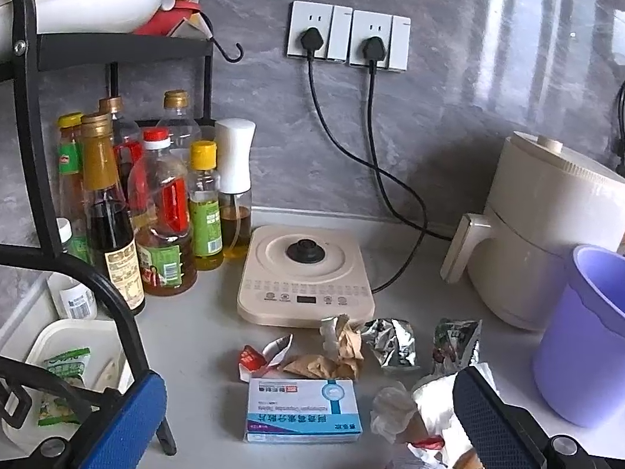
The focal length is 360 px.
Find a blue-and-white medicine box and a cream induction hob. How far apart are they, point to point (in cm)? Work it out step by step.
Blue-and-white medicine box: at (302, 412), depth ≈ 31.3 cm
Cream induction hob: at (301, 273), depth ≈ 49.0 cm
Difference in the image plane ≈ 12.6 cm
Depth difference = 49.0 - 31.3 = 17.7 cm
Straight-line distance = √(difference in the image plane² + depth difference²) = √(12.6² + 17.7²) = 21.7 cm
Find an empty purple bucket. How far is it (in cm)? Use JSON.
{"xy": [608, 336], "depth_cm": 25.7}
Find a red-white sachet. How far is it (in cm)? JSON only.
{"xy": [258, 356], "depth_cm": 37.4}
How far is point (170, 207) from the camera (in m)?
0.407
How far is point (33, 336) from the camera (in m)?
0.336
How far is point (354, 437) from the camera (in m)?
0.305
